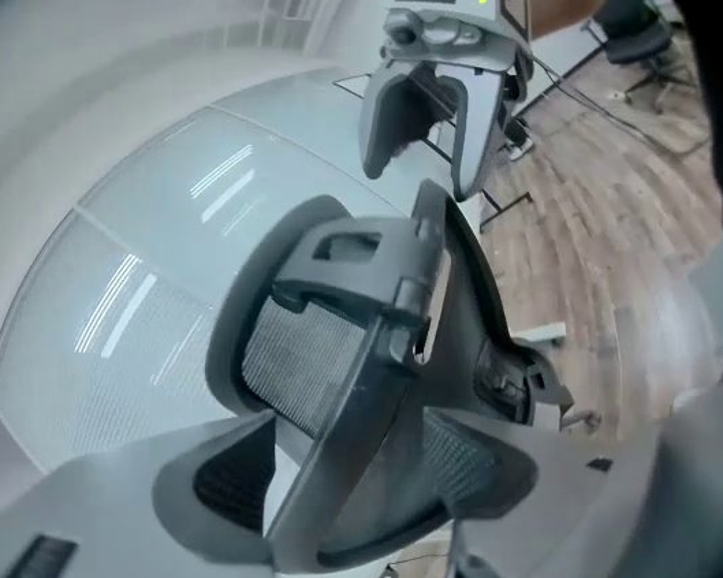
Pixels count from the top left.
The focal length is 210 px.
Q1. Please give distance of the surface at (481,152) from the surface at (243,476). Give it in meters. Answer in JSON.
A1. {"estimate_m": 0.234}

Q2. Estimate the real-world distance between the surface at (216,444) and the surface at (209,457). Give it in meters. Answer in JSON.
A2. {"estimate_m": 0.008}

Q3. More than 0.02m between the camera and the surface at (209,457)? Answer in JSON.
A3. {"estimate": true}

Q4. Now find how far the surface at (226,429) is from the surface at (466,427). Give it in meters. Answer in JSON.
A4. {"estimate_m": 0.105}

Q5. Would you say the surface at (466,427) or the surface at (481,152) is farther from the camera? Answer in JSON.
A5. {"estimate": "surface at (481,152)"}

